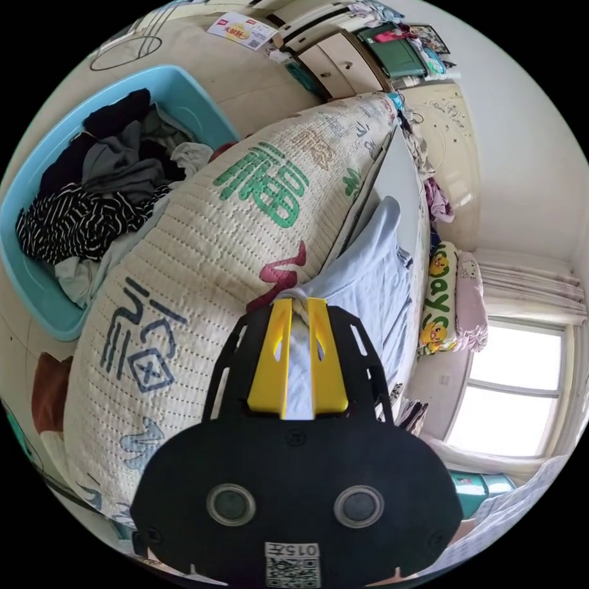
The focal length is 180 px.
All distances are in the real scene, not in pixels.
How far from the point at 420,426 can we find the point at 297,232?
4.400 ft

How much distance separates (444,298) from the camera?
3.369 feet

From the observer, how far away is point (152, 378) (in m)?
0.094

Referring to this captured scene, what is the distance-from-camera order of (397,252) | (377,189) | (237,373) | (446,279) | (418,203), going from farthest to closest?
(446,279), (418,203), (397,252), (377,189), (237,373)

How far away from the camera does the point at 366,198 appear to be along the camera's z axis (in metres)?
0.272

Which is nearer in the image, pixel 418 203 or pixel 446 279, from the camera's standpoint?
pixel 418 203

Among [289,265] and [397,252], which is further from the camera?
[397,252]

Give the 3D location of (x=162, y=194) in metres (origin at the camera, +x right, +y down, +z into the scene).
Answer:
(-0.287, -0.215, 0.291)

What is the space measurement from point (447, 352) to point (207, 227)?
198.5 centimetres

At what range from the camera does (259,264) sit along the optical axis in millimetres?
153

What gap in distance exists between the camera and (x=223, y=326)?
0.131m

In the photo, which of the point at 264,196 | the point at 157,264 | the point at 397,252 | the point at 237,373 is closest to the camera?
the point at 237,373

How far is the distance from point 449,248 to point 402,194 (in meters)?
1.226

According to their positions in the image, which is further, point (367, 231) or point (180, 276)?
point (367, 231)

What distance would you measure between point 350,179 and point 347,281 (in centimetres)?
18.4

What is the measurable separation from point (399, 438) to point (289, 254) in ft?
0.545

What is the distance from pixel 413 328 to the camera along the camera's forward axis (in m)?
0.803

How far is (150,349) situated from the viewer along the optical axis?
0.315 feet

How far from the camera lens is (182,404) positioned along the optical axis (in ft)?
0.345

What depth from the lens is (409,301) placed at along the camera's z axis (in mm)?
515

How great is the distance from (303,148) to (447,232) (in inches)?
83.90

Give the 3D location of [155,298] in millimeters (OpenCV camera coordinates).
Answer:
(-95, 2, 103)

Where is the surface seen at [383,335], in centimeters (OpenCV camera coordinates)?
(19.7, 9.0, 36.2)
